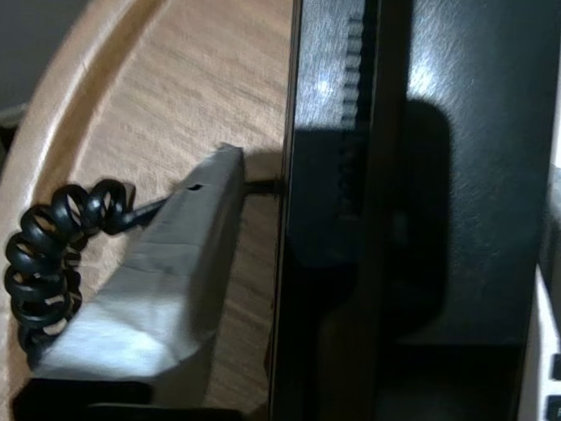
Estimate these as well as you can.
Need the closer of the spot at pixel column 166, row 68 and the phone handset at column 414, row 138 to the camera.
the phone handset at column 414, row 138
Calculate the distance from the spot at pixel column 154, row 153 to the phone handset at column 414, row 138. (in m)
0.114 metres
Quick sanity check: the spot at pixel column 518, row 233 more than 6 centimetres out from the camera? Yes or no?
yes
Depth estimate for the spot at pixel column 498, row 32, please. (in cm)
7.9 centimetres
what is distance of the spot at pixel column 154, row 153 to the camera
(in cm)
17.8 centimetres
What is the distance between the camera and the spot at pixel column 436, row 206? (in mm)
83 millimetres
